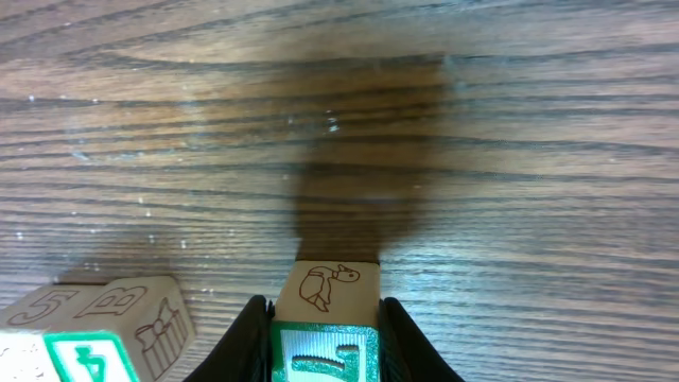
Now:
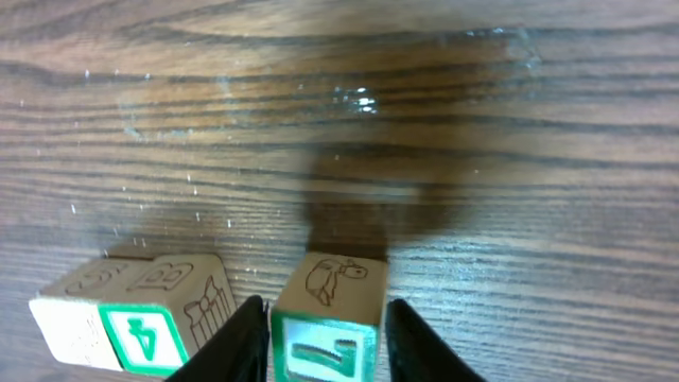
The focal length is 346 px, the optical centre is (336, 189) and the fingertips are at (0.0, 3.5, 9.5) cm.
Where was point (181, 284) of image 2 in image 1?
[133, 309]
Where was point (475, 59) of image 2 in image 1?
[408, 84]
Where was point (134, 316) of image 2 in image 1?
[81, 344]
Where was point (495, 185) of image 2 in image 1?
[439, 197]
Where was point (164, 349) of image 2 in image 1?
[115, 376]
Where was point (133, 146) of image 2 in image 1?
[81, 171]
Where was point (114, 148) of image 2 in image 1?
[61, 172]
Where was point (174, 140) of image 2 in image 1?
[124, 163]
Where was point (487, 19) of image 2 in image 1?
[415, 47]
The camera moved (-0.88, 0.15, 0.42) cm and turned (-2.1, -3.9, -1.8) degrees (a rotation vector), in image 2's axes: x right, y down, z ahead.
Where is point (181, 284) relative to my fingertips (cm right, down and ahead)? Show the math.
In image 1: (133, 309)
Lens distortion: small
Without the rotation = (133, 309) rotated by (2.1, 3.9, 1.8) degrees = (162, 285)
Parallax in x = 162 - 181 = -19 px
Pixels from centre = 162 - 336 = -174 px
Depth = (focal length × move right - pixels from centre × move ahead) / parallax = (346 × (-0.88) - (-174) × 0.42) / (-19) = (-304.48 - (-73.08)) / (-19) = -231.4 / (-19) = 12.2 cm
Right of the camera = (x - centre x) × depth / focal length = (181 - 336) × 12.2 / 346 = -5.5 cm
Down from the camera = (y - centre y) × depth / focal length = (284 - 189) × 12.2 / 346 = 3.3 cm
Offset = (right, down, depth) - fingertips = (-5.5, 3.3, 12.2) - (0.0, 3.5, 9.5) = (-5.5, -0.2, 2.7) cm
Between the fingers? no
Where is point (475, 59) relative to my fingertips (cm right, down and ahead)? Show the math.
In image 1: (408, 84)
Lens distortion: small
Without the rotation = (408, 84) rotated by (2.1, 3.9, 1.8) degrees = (438, 71)
Parallax in x = 438 - 475 = -37 px
Pixels from centre = 438 - 336 = 102 px
Depth = (focal length × move right - pixels from centre × move ahead) / parallax = (346 × (-0.88) - 102 × 0.42) / (-37) = (-304.48 - 42.84) / (-37) = -347.32 / (-37) = 9.4 cm
Right of the camera = (x - centre x) × depth / focal length = (475 - 336) × 9.4 / 346 = 3.8 cm
Down from the camera = (y - centre y) × depth / focal length = (59 - 189) × 9.4 / 346 = -3.5 cm
Offset = (right, down, depth) - fingertips = (3.8, -3.5, 9.4) - (0.0, 3.5, 9.5) = (3.8, -7.0, -0.1) cm
Between the fingers? no
